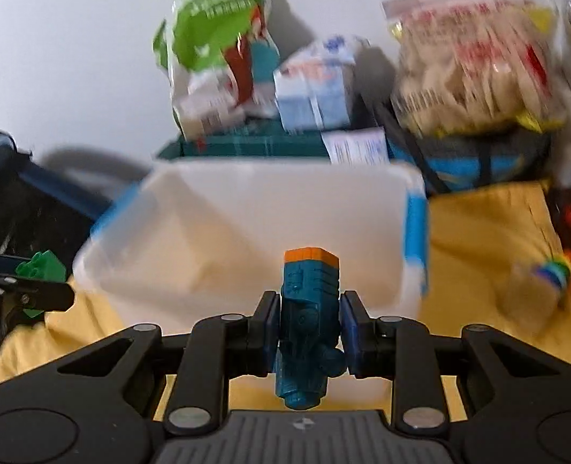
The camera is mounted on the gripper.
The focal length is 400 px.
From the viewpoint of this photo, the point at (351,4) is 58.2 cm away.
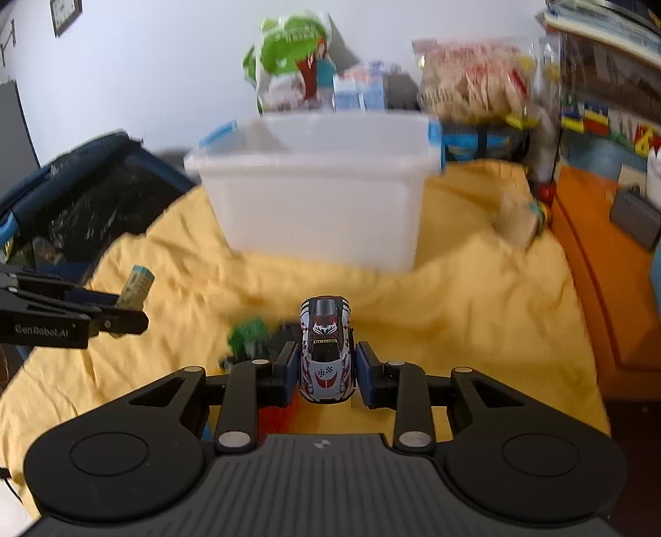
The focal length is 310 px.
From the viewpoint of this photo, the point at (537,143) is 47.4 cm away.
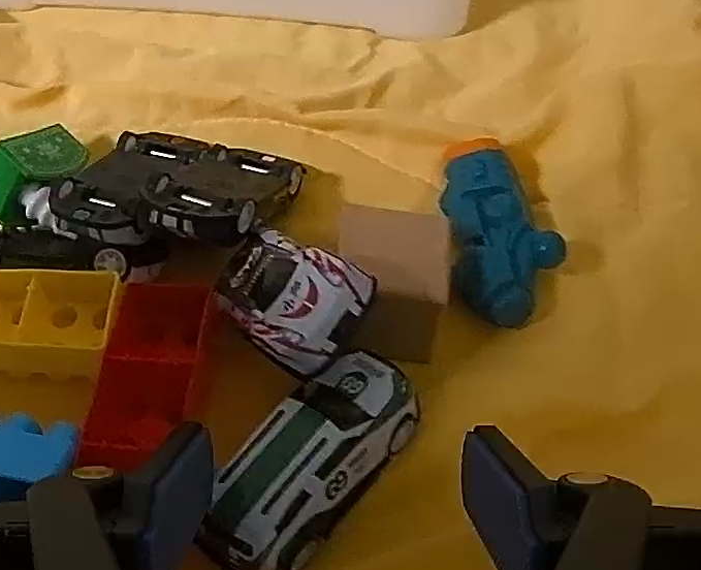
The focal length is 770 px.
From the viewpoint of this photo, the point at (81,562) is 7.3 cm away.
